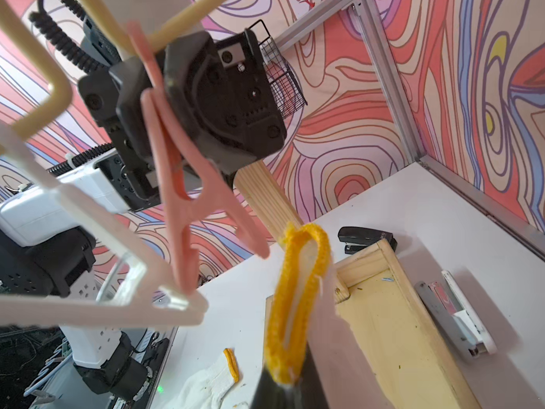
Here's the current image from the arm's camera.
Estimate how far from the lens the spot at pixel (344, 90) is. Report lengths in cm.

61.2 cm, roughly.

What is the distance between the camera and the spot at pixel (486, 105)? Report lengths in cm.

Close to 34.9 cm.

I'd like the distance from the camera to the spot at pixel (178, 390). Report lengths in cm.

Roughly 53.5 cm.

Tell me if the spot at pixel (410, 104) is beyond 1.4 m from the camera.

no

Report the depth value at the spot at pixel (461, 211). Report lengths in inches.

That's 17.2 in.

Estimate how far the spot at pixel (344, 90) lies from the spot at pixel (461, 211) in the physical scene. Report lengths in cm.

Straight line: 35.6 cm.

